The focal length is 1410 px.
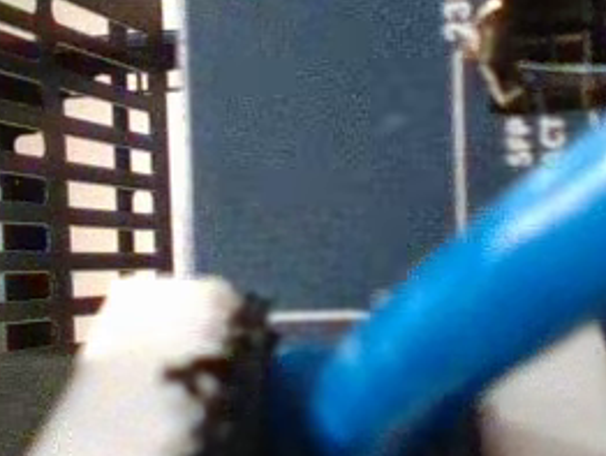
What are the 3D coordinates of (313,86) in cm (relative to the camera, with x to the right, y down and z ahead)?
(0.1, -1.1, 10.8)

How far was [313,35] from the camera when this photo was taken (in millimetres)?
108

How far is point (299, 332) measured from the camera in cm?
10.8

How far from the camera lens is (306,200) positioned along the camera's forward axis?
0.108 metres

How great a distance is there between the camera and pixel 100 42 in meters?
0.490

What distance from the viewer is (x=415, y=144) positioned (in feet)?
0.348

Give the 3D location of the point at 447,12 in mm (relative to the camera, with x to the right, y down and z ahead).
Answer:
(11, -16, 106)

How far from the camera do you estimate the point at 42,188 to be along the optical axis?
436 millimetres

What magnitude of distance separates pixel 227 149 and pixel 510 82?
0.88 inches

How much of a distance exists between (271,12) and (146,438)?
0.133 feet

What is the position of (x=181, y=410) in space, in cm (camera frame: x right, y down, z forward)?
(-0.7, 1.1, 8.4)

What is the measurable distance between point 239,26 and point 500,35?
20mm

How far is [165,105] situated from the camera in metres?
0.537

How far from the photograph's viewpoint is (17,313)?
407 millimetres

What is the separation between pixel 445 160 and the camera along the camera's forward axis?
4.15 inches
